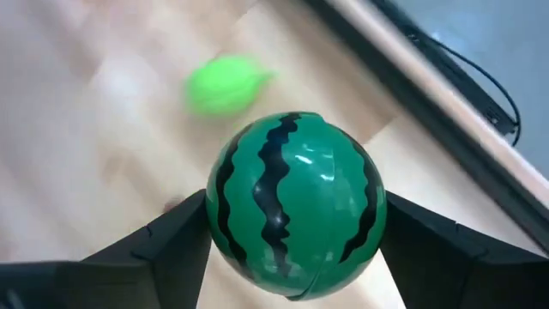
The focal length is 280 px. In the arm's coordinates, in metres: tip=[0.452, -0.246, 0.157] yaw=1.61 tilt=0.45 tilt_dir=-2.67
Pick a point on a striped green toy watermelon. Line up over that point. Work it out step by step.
Striped green toy watermelon: pixel (295, 206)
Where the gripper would land: (300, 201)
Gap right in the image ~ 0.002 m
Gap up in the image ~ 0.004 m
Image right, in the arm's axes = (cos(yaw), sin(yaw)) = (cos(1.61), sin(1.61)) = (-0.039, 0.999)
Image up, in the arm's axes = (-sin(yaw), cos(yaw)) = (-0.999, -0.039)
Move = gap right * image right + gap up * image up = 0.002 * (-0.039, 0.999) + 0.004 * (-0.999, -0.039) = (-0.004, 0.002) m
New position = tip + move = (0.452, -0.246) + (-0.004, 0.002) = (0.448, -0.244) m
Distance to move = sqrt((-0.004)**2 + 0.002**2) = 0.004 m
Already lined up (within 0.02 m)? 0.004 < 0.02, so yes
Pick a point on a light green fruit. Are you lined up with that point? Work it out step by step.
Light green fruit: pixel (225, 84)
Where the gripper would land: (300, 201)
Gap right in the image ~ -0.072 m
Gap up in the image ~ 0.081 m
Image right, in the arm's axes = (cos(yaw), sin(yaw)) = (cos(1.61), sin(1.61)) = (-0.039, 0.999)
Image up, in the arm's axes = (-sin(yaw), cos(yaw)) = (-0.999, -0.039)
Move = gap right * image right + gap up * image up = -0.072 * (-0.039, 0.999) + 0.081 * (-0.999, -0.039) = (-0.078, -0.075) m
New position = tip + move = (0.452, -0.246) + (-0.078, -0.075) = (0.374, -0.321) m
Distance to move = sqrt((-0.078)**2 + (-0.075)**2) = 0.108 m
Lined up (within 0.02 m)? 0.108 >= 0.02, so no
